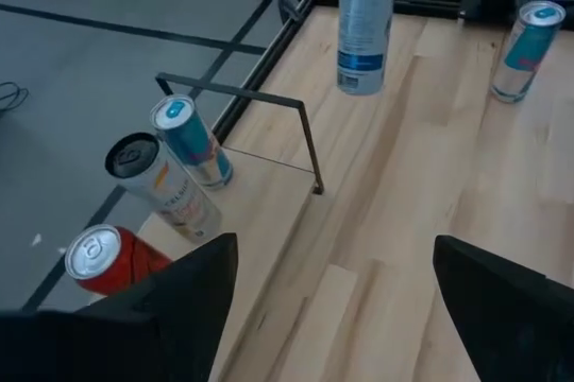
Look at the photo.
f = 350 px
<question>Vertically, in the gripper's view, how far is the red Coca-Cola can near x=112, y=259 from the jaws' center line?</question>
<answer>Down: 10.8 centimetres</answer>
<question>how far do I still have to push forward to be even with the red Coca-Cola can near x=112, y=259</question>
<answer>17.6 centimetres</answer>
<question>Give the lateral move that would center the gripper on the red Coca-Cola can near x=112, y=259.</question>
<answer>Left: 19.6 centimetres</answer>
